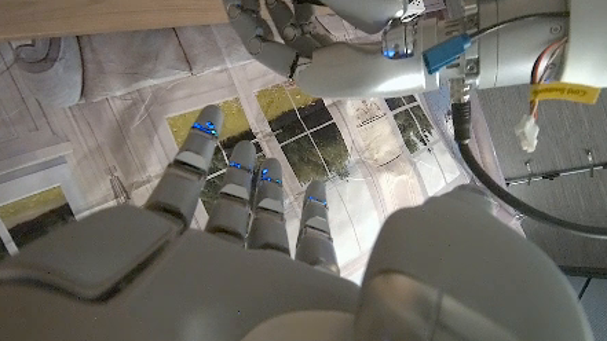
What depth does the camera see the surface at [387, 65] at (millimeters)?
222 millimeters
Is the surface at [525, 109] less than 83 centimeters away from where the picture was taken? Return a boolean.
False
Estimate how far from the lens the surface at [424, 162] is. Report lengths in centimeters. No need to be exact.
83 centimeters
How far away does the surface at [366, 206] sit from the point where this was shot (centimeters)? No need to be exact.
71 centimeters
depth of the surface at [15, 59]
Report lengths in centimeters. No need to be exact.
51 centimeters
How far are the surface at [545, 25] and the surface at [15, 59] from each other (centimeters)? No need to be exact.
69 centimeters
